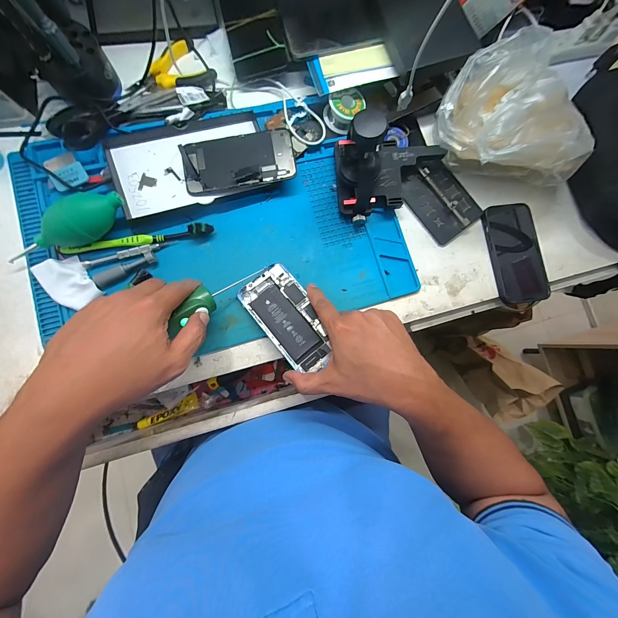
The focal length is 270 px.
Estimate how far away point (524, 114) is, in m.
0.31
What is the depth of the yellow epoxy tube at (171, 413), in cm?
41.6
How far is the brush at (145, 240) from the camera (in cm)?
34.4
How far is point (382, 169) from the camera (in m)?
0.30
